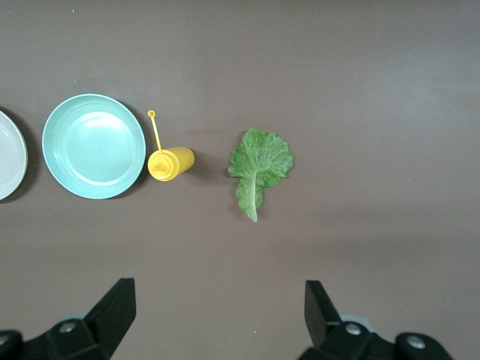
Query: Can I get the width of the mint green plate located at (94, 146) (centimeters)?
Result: 20.0 centimeters
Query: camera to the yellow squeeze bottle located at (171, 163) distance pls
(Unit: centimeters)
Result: The camera is 42.5 centimeters from the yellow squeeze bottle located at (171, 163).
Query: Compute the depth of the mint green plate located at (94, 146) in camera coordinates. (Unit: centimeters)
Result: 56.8 centimeters.
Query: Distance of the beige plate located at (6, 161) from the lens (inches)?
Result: Roughly 22.4 inches.
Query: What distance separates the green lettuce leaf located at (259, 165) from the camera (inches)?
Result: It's 21.7 inches away.
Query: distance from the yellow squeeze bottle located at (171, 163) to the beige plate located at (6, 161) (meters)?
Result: Close to 0.391 meters.
